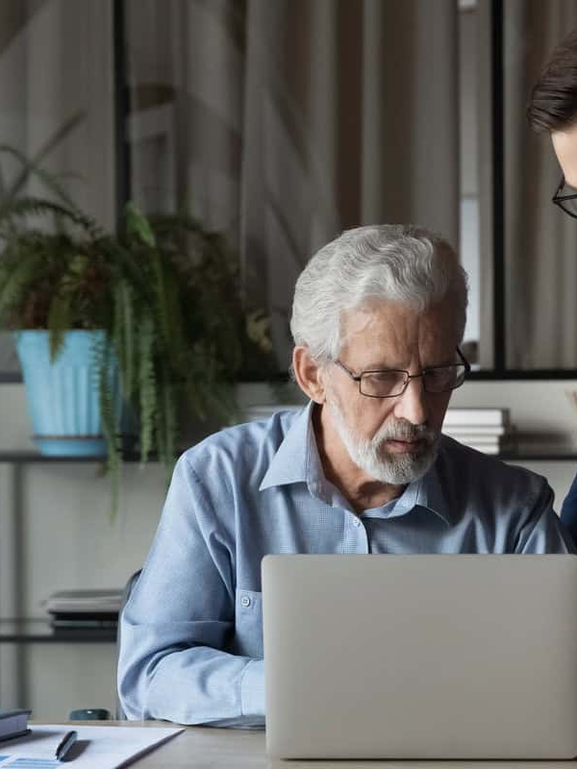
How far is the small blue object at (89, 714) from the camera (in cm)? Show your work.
Opposite edges: (69, 715), (110, 715)
Physical span ≈ 5.2 cm
Span in the image = 110 - 69 = 41 px
Focal length ≈ 1310 px
Distance = focal length × physical span / span in the image = 1310 × 5.2 / 41 = 166.1 cm
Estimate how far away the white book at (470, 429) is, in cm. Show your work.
Opposite edges: (442, 430), (505, 432)
Physical span ≈ 15.6 cm
Span in the image = √((505 - 442)² + (432 - 430)²) = 63 px
Distance = focal length × physical span / span in the image = 1310 × 15.6 / 63 = 324.4 cm
